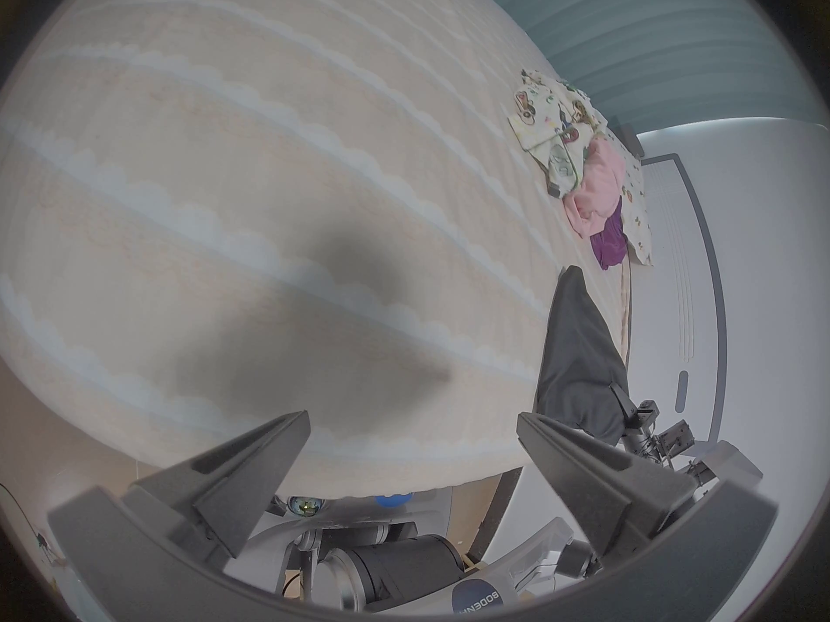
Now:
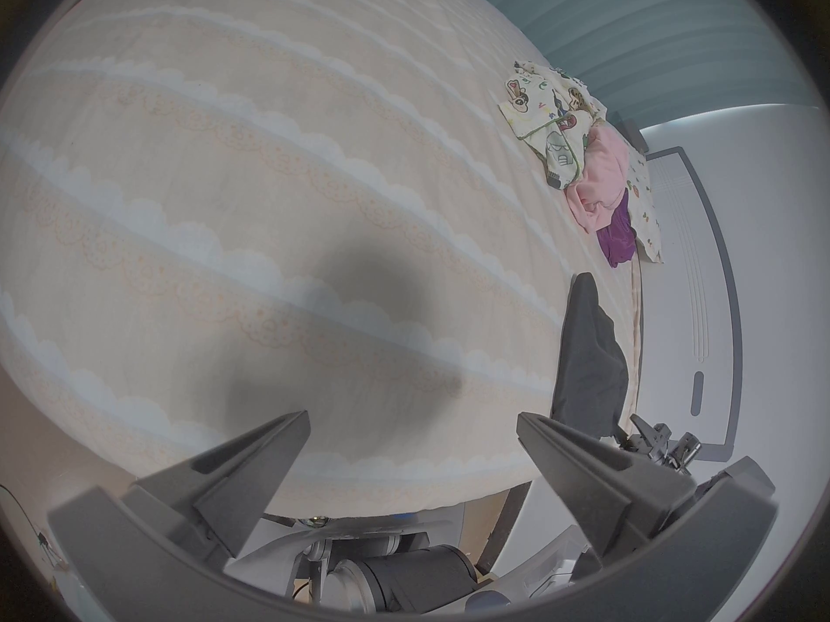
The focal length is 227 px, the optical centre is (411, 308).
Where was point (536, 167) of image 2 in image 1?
[539, 177]
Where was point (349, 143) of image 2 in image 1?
[385, 160]
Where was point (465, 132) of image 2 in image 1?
[480, 147]
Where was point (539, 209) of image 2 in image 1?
[539, 218]
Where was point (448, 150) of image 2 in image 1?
[466, 166]
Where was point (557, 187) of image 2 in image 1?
[556, 196]
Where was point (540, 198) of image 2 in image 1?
[541, 206]
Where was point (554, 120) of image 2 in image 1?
[558, 134]
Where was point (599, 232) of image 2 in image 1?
[592, 237]
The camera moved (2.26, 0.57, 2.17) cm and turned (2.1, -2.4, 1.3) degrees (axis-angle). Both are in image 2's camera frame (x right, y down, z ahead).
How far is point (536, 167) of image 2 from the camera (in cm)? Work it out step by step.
Same point in image 1: (539, 177)
Lens distortion: too large to triangulate
Estimated depth ≈ 23.7 cm
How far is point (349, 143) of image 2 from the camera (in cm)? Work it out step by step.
Same point in image 1: (385, 160)
Lens distortion: too large to triangulate
Estimated depth ≈ 11.1 cm
